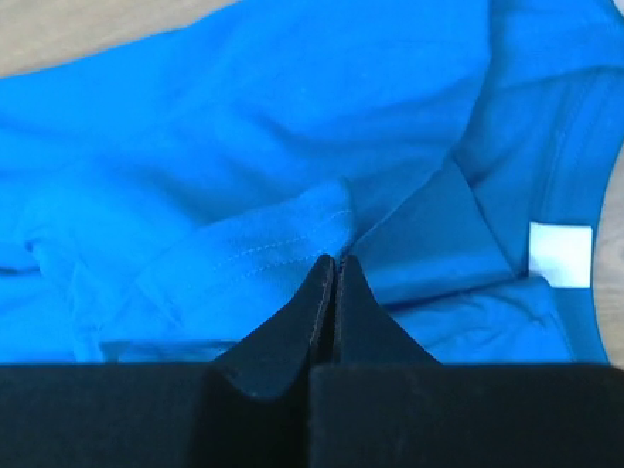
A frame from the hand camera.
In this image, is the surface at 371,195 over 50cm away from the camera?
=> No.
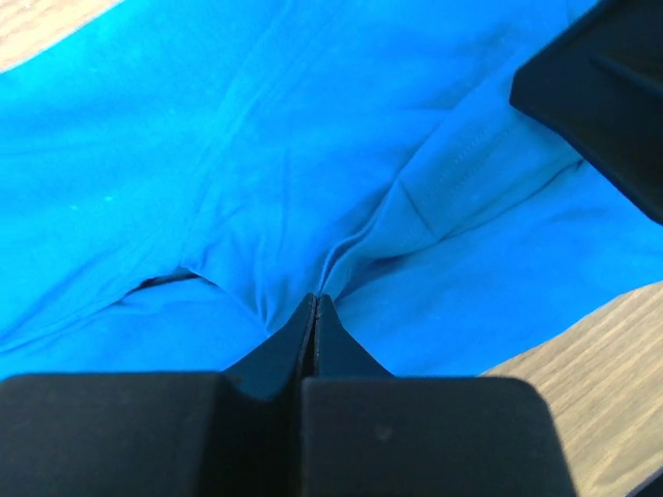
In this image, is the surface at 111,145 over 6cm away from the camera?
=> Yes.
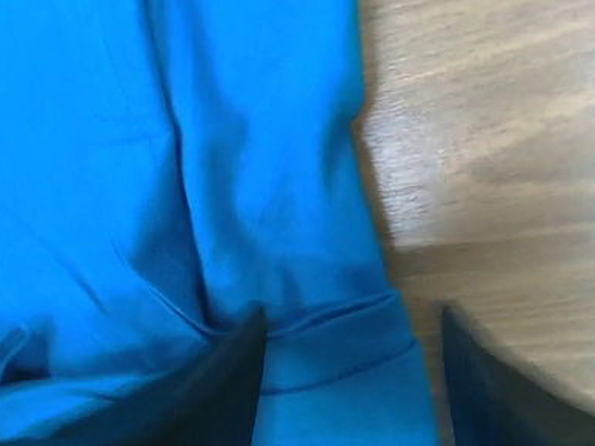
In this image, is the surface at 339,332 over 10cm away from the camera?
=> Yes.
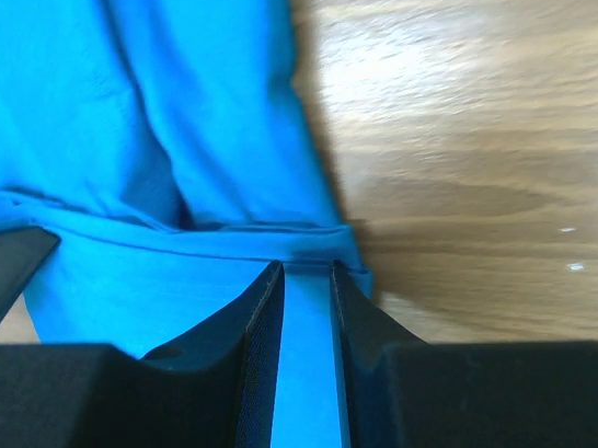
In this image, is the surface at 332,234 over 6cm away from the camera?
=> Yes.
